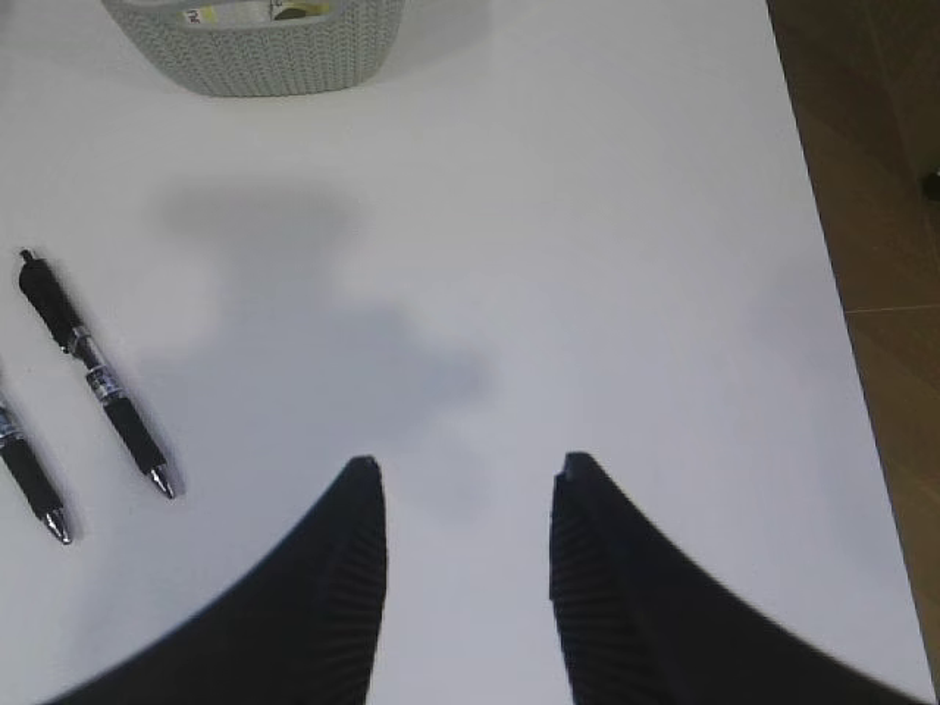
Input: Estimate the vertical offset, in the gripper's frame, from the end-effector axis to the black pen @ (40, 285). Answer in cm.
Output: down 5.7 centimetres
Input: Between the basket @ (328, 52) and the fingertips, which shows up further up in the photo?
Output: the basket @ (328, 52)
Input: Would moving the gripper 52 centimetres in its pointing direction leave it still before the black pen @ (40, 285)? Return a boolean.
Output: false
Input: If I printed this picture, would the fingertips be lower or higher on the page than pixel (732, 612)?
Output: higher
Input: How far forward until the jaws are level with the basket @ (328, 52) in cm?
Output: 28.6 centimetres
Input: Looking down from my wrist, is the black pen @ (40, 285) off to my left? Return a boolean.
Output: true
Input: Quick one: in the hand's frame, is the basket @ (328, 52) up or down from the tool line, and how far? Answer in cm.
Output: up 4.8 centimetres
